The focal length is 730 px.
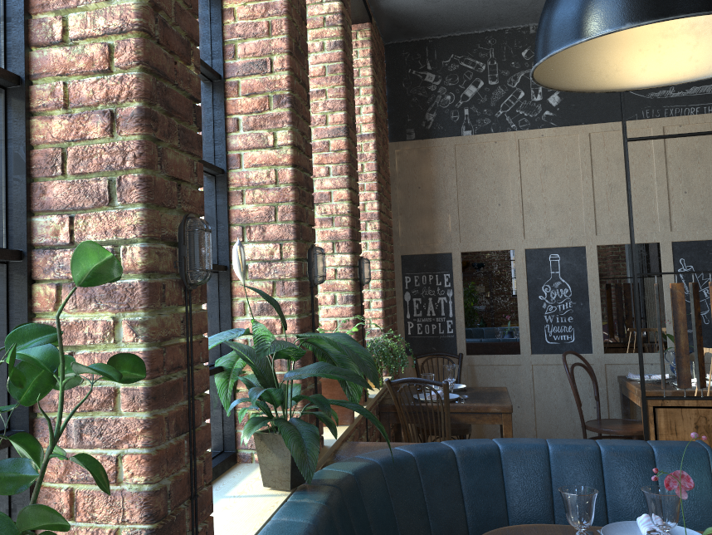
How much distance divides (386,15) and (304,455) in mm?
3922

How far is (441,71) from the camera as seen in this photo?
5.70 metres

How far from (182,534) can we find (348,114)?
2.75 m

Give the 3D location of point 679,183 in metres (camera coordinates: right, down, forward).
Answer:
(2.24, -0.60, 5.42)

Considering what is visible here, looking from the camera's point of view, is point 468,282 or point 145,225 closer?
point 145,225

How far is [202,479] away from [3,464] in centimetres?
64

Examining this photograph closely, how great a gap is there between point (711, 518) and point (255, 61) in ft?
7.15

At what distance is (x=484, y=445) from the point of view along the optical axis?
9.12ft

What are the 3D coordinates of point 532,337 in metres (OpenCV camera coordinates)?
(1.27, 0.51, 5.55)

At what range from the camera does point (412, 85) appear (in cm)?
574

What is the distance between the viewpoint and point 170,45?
1.46 metres

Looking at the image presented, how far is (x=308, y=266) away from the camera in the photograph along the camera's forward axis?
2642 millimetres

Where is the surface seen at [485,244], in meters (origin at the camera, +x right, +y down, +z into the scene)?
(0.96, -0.17, 5.60)

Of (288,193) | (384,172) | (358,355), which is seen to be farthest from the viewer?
(384,172)

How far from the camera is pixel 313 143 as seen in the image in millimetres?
3761

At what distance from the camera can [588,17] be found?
57.1 inches

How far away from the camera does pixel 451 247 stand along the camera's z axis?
5.64 metres

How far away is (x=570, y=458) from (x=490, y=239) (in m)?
3.02

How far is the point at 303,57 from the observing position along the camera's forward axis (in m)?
2.74

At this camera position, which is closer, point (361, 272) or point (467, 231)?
point (361, 272)

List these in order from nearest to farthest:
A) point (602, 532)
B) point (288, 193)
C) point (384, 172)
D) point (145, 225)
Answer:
point (145, 225), point (602, 532), point (288, 193), point (384, 172)

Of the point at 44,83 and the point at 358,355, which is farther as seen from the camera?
the point at 358,355

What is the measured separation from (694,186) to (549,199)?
3.10ft
